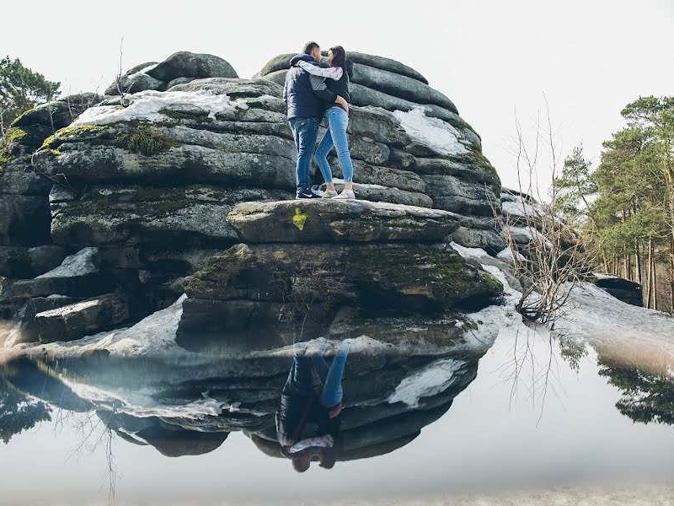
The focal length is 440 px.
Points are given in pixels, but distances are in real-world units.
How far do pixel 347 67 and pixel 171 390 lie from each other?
8.12m

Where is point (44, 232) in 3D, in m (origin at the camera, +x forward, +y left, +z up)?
(16.01, 10.80, 0.76)

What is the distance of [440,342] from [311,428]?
5514 mm

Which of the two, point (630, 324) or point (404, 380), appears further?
point (630, 324)

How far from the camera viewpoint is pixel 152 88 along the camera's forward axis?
20.3 metres

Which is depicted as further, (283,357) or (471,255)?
(471,255)

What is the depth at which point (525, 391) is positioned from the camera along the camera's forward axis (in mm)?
7352

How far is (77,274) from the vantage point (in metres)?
14.3

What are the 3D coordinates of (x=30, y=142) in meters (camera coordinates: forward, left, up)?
(16.41, 11.59, 4.16)

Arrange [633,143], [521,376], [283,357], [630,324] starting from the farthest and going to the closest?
1. [633,143]
2. [630,324]
3. [283,357]
4. [521,376]

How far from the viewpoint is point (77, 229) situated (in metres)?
13.4

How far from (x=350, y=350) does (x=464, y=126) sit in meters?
19.1

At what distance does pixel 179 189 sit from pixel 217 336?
5.55m

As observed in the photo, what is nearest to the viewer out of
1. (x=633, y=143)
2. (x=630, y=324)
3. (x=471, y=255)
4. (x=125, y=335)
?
(x=125, y=335)

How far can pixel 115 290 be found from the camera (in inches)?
568

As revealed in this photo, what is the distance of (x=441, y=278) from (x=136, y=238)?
9089 millimetres

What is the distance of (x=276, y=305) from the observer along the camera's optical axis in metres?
11.1

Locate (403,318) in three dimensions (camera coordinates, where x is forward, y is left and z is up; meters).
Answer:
(11.26, -1.69, -1.65)

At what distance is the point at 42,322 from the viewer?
12.1m

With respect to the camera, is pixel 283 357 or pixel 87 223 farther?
pixel 87 223

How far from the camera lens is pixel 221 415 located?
6.36 metres

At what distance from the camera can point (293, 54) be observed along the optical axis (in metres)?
22.5

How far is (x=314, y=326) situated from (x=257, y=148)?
6719mm
